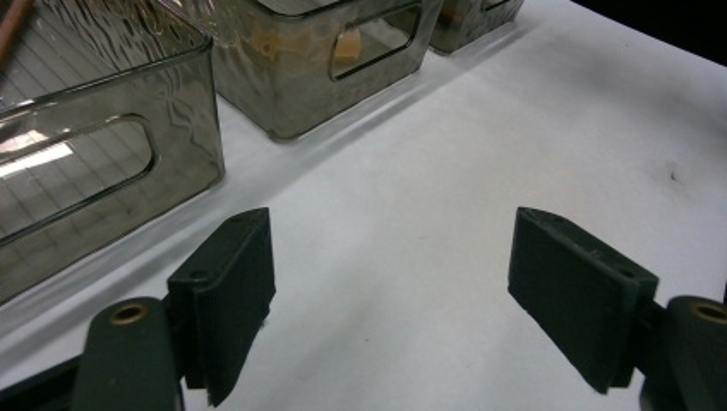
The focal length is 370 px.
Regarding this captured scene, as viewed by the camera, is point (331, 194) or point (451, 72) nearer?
point (331, 194)

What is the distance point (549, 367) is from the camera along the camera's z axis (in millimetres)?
165

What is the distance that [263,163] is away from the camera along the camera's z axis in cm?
20.9

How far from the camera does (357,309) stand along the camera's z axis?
0.167m

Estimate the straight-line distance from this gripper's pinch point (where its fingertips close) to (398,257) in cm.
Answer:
7.6

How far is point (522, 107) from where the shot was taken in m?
0.296

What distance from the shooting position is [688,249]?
0.228 meters

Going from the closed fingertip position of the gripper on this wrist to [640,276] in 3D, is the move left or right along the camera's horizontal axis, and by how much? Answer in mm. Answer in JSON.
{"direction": "right", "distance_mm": 41}

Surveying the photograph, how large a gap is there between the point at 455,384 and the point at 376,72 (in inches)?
7.49

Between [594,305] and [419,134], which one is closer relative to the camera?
[594,305]

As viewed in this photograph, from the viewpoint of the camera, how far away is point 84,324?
14.2cm

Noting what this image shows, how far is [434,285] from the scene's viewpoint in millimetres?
181

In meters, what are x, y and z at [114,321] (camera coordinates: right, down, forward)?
(-0.042, 0.019, 0.062)

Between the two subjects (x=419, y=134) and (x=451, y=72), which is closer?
(x=419, y=134)

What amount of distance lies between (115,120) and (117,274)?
0.068 metres

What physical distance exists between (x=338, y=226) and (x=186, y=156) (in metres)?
0.079

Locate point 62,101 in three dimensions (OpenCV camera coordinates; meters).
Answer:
(-0.090, -0.031, 0.110)

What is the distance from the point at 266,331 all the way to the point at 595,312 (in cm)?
12.1

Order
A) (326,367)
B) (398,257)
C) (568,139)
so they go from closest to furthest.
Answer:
(326,367), (398,257), (568,139)

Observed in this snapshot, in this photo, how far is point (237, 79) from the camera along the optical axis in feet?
0.691

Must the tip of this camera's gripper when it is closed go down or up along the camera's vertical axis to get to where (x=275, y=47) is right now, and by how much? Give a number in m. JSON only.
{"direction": "up", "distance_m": 0.082}

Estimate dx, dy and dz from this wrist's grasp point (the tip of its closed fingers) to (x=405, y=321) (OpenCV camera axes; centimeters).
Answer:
(0.9, 4.4, 5.3)

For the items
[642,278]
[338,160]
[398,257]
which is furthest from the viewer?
[338,160]

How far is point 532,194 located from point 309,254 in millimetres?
146

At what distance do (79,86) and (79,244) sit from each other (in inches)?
2.70

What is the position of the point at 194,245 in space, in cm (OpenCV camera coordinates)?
(-7.8, 1.8, 17.1)

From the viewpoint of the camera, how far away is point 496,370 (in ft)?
0.526
